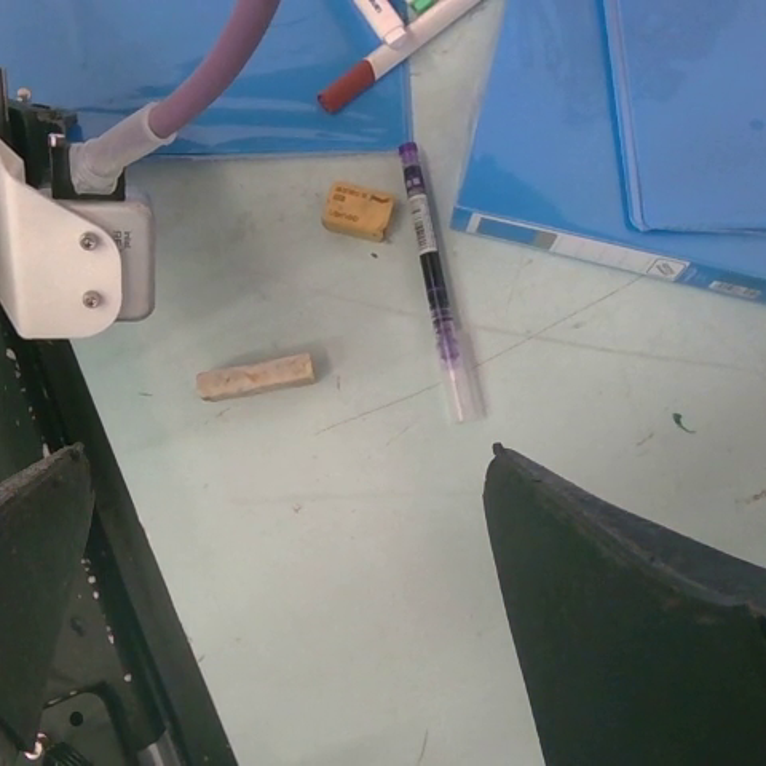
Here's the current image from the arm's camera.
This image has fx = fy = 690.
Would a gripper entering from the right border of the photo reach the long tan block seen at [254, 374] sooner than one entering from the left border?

no

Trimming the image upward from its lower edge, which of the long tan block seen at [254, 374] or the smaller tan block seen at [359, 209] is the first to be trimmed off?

the long tan block

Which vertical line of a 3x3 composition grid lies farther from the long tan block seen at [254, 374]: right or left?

right

